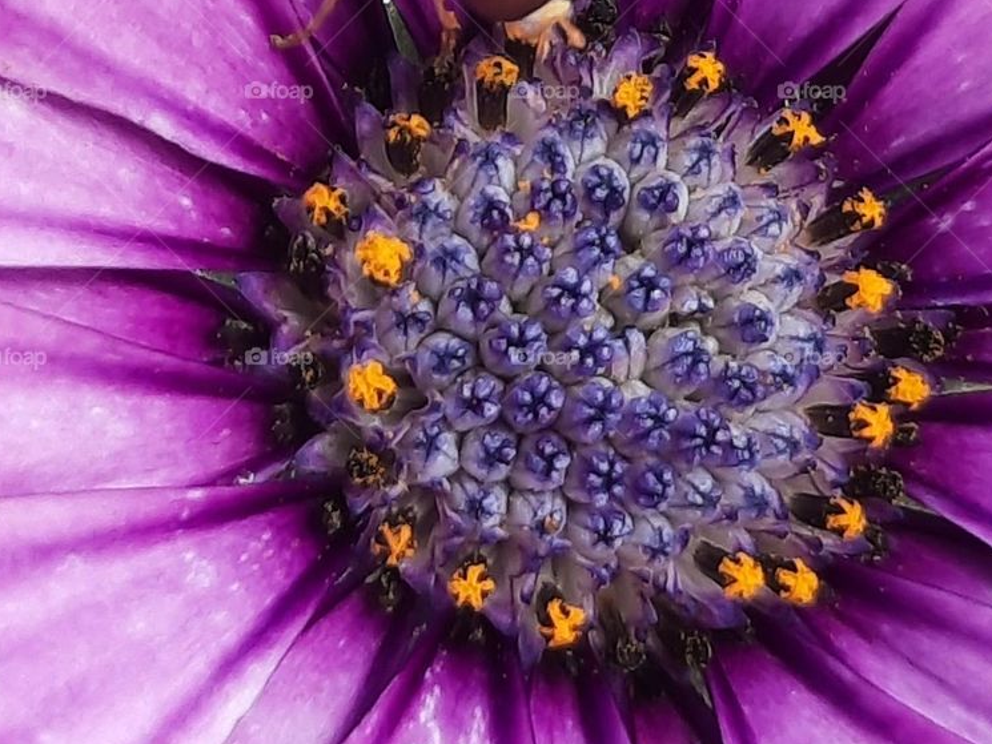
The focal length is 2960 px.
**how wide would u say the flower disc florets is**
1.1 centimeters.

**How much distance separates the camera from the flower disc florets?**
4.6 centimeters.

